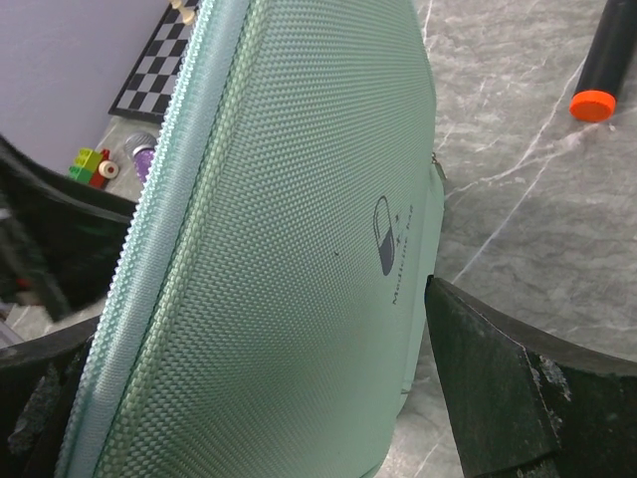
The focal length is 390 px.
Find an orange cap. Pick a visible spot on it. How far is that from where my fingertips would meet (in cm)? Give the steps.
Where the fingertips would meet: pixel (312, 285), depth: about 14.9 cm
Orange cap: pixel (591, 105), depth: about 32.2 cm
Forward = object depth - fingertip depth = 32.2 - 14.9 = 17.3 cm
Right of the fingertips: about 22.6 cm
Down from the fingertips: about -12.8 cm
Straight-line distance = sqrt(forward^2 + right^2 + down^2) = sqrt(17.3^2 + 22.6^2 + (-12.8)^2) = 31.2 cm
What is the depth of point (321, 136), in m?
0.085
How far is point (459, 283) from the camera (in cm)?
34.5
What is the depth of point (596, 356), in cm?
7.6
